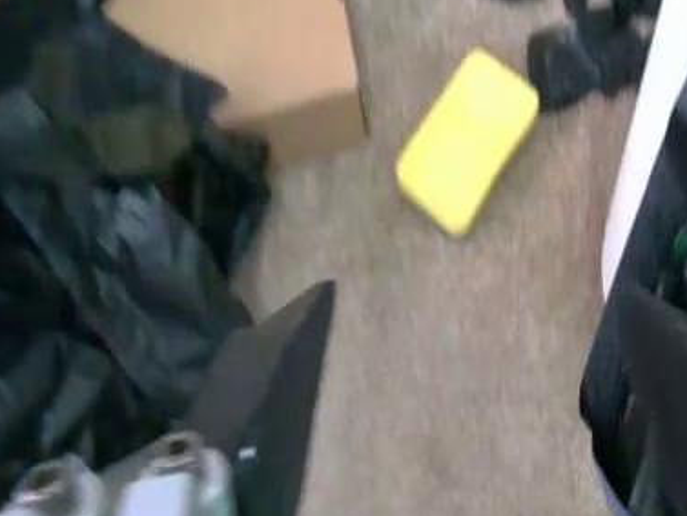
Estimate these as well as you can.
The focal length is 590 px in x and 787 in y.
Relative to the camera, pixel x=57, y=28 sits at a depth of 51 cm.
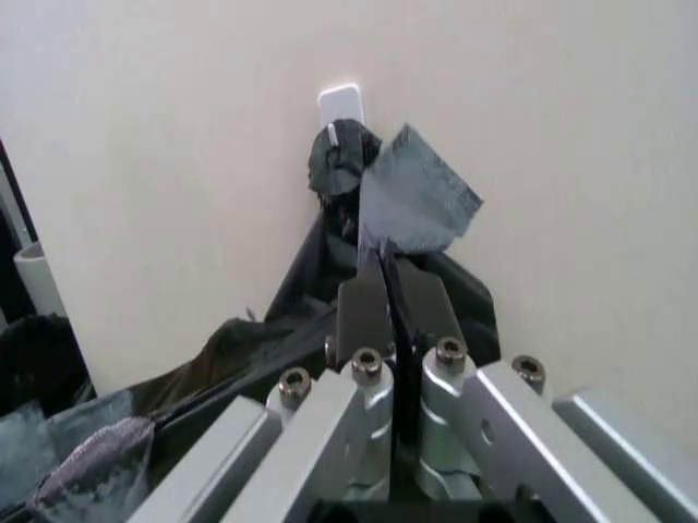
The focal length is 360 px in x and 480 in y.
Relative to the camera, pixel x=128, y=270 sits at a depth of 58 cm.
